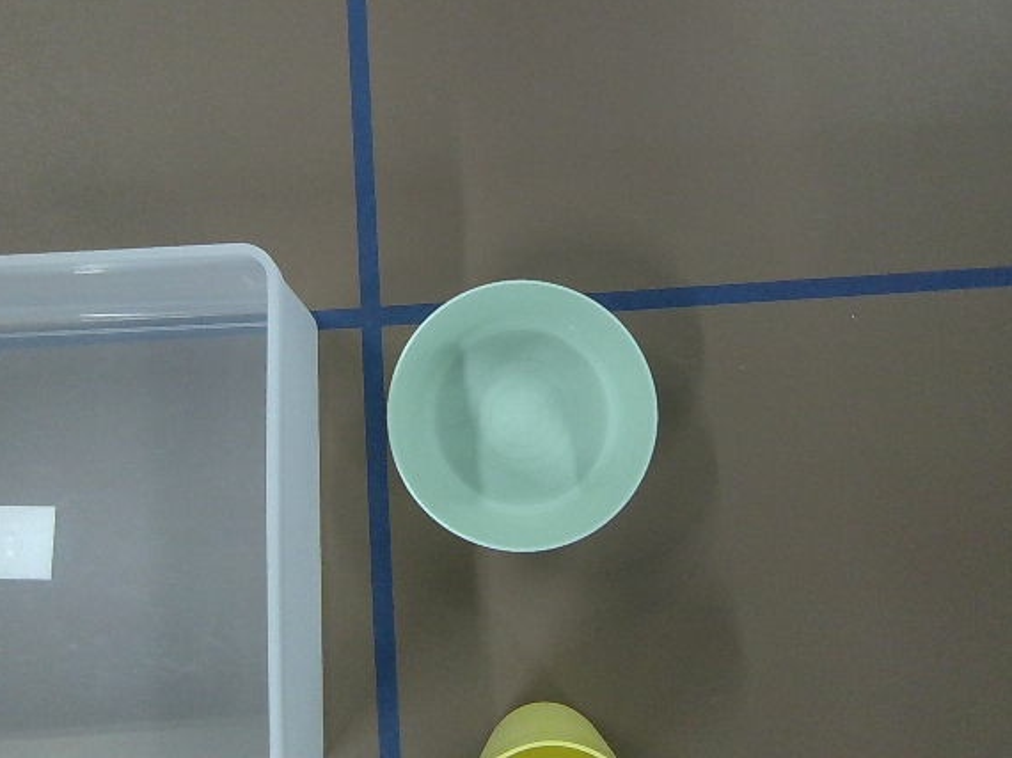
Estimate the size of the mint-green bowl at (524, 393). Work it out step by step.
Actual size: about 12.0 cm
Edges: (521, 281), (521, 551)
Size in the image = 551 - 281 = 270 px
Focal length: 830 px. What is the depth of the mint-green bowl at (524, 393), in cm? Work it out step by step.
Depth = focal length * actual size / size in the image = 830 * 12.0 / 270 = 36.9 cm
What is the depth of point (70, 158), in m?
0.424
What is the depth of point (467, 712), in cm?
39.2
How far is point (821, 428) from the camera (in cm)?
40.7
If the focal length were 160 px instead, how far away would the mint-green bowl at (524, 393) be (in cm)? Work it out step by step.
Depth = focal length * actual size / size in the image = 160 * 12.0 / 270 = 7.1 cm
